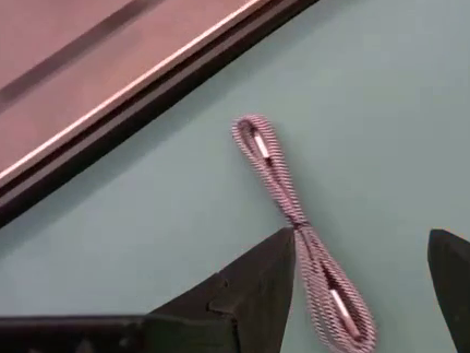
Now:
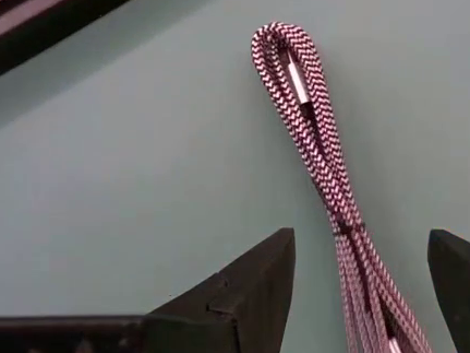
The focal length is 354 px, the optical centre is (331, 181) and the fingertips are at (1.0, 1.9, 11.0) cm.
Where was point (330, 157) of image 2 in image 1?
[284, 185]
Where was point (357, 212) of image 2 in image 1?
[303, 215]
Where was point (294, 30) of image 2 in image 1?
[258, 116]
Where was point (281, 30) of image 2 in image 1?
[251, 117]
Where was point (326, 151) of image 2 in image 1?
[281, 182]
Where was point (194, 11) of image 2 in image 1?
[193, 121]
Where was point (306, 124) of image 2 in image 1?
[268, 169]
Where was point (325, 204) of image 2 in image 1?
[282, 213]
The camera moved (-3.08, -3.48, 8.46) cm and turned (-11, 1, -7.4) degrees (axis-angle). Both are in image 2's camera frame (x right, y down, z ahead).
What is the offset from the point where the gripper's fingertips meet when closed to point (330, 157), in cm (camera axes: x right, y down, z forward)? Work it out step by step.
In image 1: (284, 185)
Lens distortion: small
Corrected for the turn = (284, 185) rotated by (11, -1, 7.4) degrees = (281, 110)
Parallax in x = 281 - 330 = -49 px
Pixels from centre = 281 - 331 = -50 px
Depth = (focal length * move right - pixels from centre * move ahead) / parallax = (354 * (-3.08) - (-50) * 8.46) / (-49) = (-1090.32 - (-423)) / (-49) = -667.32 / (-49) = 13.6 cm
Right of the camera = (x - centre x) * depth / focal length = (330 - 331) * 13.6 / 354 = 0.0 cm
Down from the camera = (y - centre y) * depth / focal length = (157 - 181) * 13.6 / 354 = -0.9 cm
From the fingertips = (right, down, depth) - fingertips = (0.0, -0.9, 13.6) - (1.0, 1.9, 11.0) = (-1.0, -2.8, 2.6) cm
Is that point where the fingertips would close? no
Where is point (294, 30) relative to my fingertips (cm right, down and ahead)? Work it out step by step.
In image 1: (258, 116)
Lens distortion: small
Corrected for the turn = (258, 116) rotated by (11, -1, 7.4) degrees = (261, 32)
Parallax in x = 261 - 294 = -33 px
Pixels from centre = 261 - 331 = -70 px
Depth = (focal length * move right - pixels from centre * move ahead) / parallax = (354 * (-3.08) - (-70) * 8.46) / (-33) = (-1090.32 - (-592.2)) / (-33) = -498.12 / (-33) = 15.1 cm
Right of the camera = (x - centre x) * depth / focal length = (294 - 331) * 15.1 / 354 = -1.6 cm
Down from the camera = (y - centre y) * depth / focal length = (30 - 181) * 15.1 / 354 = -6.4 cm
From the fingertips = (right, down, depth) - fingertips = (-1.6, -6.4, 15.1) - (1.0, 1.9, 11.0) = (-2.6, -8.3, 4.1) cm
Is that point where the fingertips would close? no
